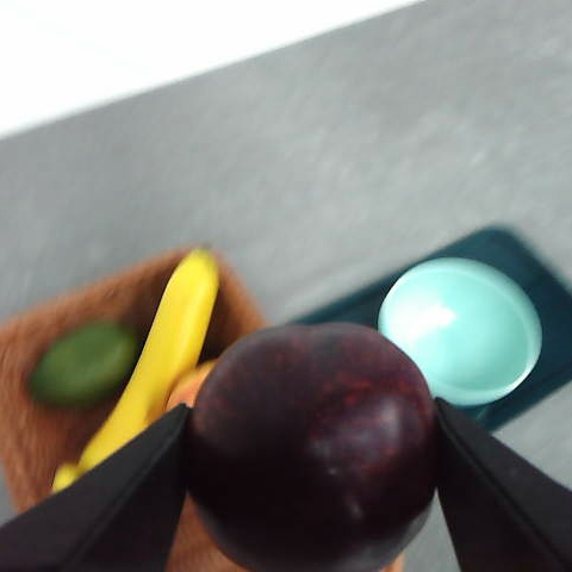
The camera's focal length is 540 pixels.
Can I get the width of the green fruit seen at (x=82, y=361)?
To grasp the green fruit seen at (x=82, y=361), the gripper must open about 0.057m.
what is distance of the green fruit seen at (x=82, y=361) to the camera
The depth of the green fruit seen at (x=82, y=361) is 0.391m.
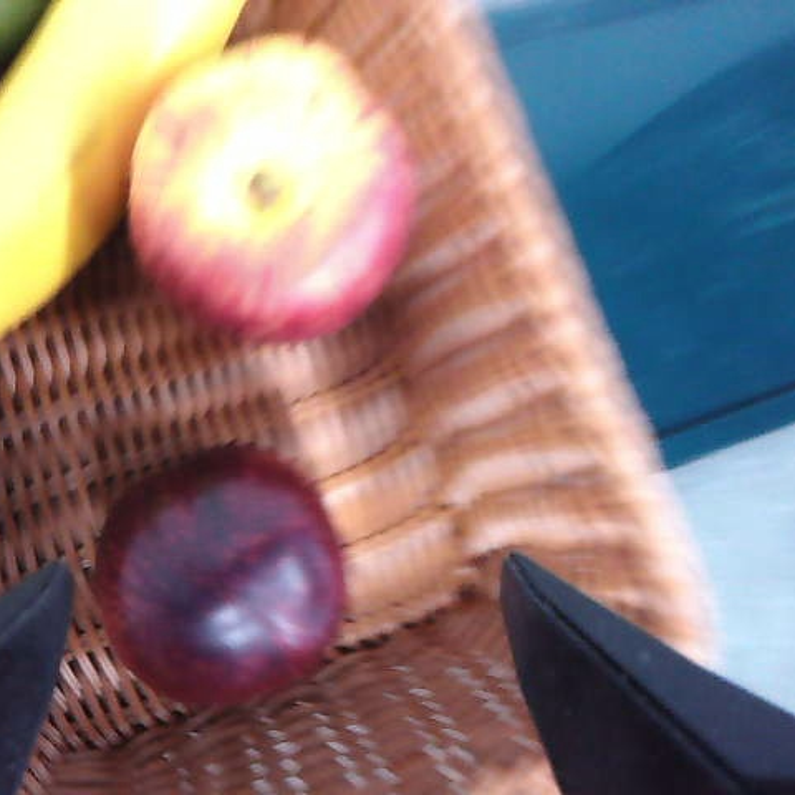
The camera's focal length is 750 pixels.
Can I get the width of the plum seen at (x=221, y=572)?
To grasp the plum seen at (x=221, y=572), the gripper must open about 0.055m.
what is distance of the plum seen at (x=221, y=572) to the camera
The depth of the plum seen at (x=221, y=572) is 0.154m.
